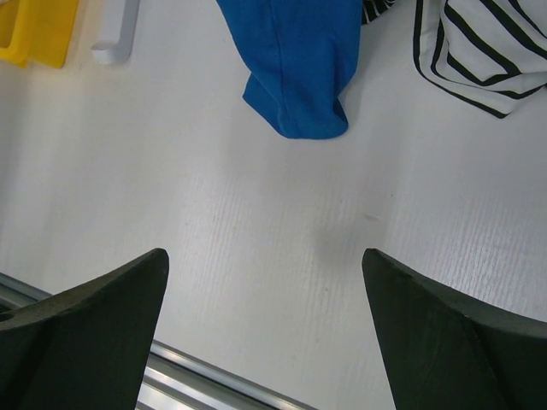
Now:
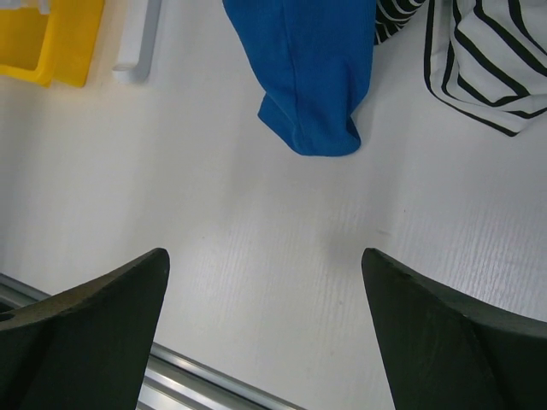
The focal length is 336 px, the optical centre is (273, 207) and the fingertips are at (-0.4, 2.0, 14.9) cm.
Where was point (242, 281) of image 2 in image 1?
[226, 268]
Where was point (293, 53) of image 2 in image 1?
[278, 30]
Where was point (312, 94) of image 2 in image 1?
[298, 73]
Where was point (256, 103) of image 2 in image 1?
[241, 84]
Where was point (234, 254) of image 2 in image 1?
[218, 241]
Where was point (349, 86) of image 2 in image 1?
[336, 66]
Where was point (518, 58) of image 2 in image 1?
[508, 34]
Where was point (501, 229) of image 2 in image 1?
[489, 213]
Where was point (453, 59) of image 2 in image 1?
[443, 37]
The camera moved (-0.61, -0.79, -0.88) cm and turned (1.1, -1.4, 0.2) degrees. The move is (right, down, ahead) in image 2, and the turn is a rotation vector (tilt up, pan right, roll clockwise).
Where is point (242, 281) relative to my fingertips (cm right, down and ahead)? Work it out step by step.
Same point in image 1: (226, 268)
Lens distortion: small
Without the rotation = (226, 268) rotated by (-1.1, 1.4, -0.2) degrees = (234, 275)
Disparity in x = 234 − 242 = -8 px, too small to triangulate
Estimated depth ≈ 33.0 cm
Right of the camera = (x − centre x) × depth / focal length = (242 − 273) × 33.0 / 336 = -3.0 cm
Down from the camera = (y − centre y) × depth / focal length = (281 − 207) × 33.0 / 336 = 7.3 cm
Offset = (right, down, depth) − fingertips = (-3.0, 7.3, 33.0) − (-0.4, 2.0, 14.9) = (-2.6, 5.3, 18.1) cm
Would closing now pinch that exact spot? no
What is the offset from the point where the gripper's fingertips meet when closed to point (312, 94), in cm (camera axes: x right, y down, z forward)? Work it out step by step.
Same point in image 1: (298, 73)
Lens distortion: small
Without the rotation = (298, 73) rotated by (-1.1, 1.4, -0.2) degrees = (306, 80)
Disparity in y = 80 − 94 = -14 px
Pixels from centre = 80 − 207 = -127 px
Depth = (focal length × move down − pixels from centre × move ahead) / disparity = (336 × (-0.79) − (-127) × (-0.88)) / (-14) = (-265.44 − 111.76) / (-14) = -377.2 / (-14) = 26.9 cm
Right of the camera = (x − centre x) × depth / focal length = (312 − 273) × 26.9 / 336 = 3.1 cm
Down from the camera = (y − centre y) × depth / focal length = (94 − 207) × 26.9 / 336 = -9.0 cm
Offset = (right, down, depth) − fingertips = (3.1, -9.0, 26.9) − (-0.4, 2.0, 14.9) = (3.5, -11.0, 12.0) cm
Would closing now pinch that exact spot? no
